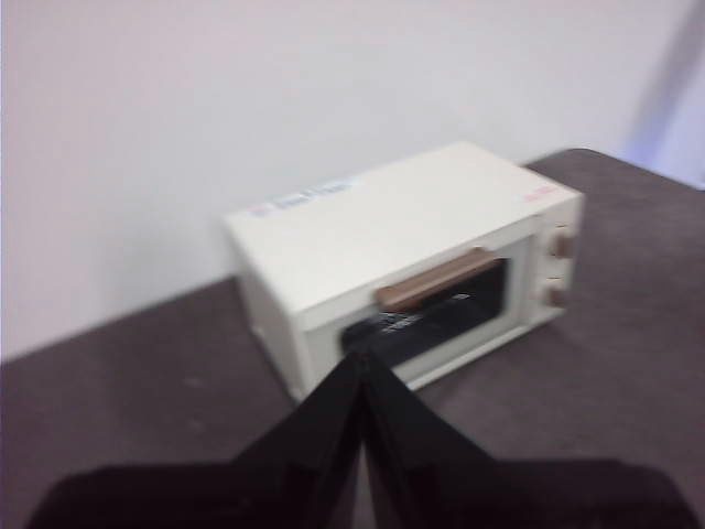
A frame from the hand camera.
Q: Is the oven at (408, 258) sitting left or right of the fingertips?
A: Right
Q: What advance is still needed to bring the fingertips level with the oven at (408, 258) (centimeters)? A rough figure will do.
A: ~36 centimeters
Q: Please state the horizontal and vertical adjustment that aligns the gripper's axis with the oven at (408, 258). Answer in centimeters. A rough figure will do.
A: 5 centimeters to the right / 10 centimeters down
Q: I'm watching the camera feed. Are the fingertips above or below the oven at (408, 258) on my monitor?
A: Below
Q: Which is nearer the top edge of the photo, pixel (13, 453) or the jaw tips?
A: The jaw tips
